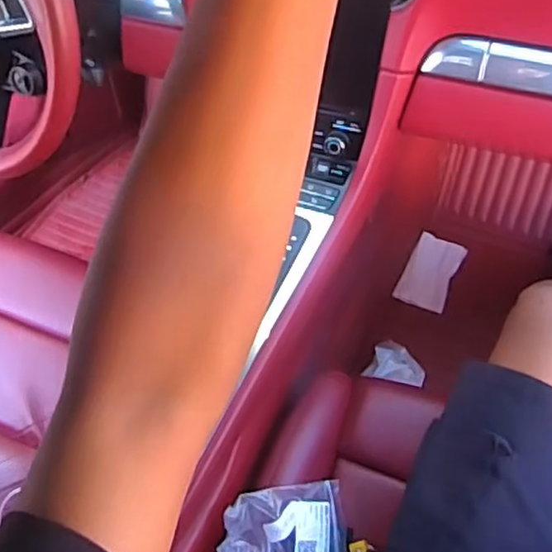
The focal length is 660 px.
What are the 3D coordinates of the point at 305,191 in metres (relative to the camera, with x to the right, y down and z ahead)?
(0.032, -0.093, 0.732)

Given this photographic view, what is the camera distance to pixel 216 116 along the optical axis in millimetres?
229

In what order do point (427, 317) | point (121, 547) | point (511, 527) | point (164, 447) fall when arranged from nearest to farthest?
point (121, 547) → point (164, 447) → point (511, 527) → point (427, 317)

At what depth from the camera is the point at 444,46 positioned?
0.654 metres

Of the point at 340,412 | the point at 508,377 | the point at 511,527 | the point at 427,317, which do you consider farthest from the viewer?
the point at 427,317

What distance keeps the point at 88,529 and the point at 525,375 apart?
0.472 m

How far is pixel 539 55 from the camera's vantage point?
0.656 m

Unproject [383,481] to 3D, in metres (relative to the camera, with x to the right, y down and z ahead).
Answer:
(0.116, 0.222, 0.706)

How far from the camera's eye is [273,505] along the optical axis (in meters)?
0.633

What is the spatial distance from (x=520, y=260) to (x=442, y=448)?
0.625 metres

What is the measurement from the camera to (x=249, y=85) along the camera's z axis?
22.6 centimetres

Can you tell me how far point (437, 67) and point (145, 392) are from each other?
517mm

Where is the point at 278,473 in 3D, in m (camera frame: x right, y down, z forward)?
(0.003, 0.209, 0.688)

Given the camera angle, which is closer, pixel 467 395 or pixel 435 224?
pixel 467 395

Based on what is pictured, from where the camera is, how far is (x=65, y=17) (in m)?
0.600

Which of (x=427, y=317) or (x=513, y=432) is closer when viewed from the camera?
(x=513, y=432)

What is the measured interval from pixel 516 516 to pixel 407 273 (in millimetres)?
605

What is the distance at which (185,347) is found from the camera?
26.4cm

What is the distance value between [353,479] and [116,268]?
528mm

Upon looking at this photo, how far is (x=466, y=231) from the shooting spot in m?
1.175

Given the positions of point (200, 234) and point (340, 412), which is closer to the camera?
point (200, 234)

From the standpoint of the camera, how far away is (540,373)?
59.6cm
